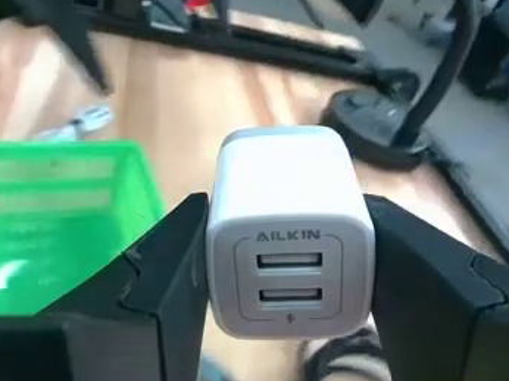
the white USB charger block longest dimension: 46 mm.
the white USB charger block grasp width: 30 mm.
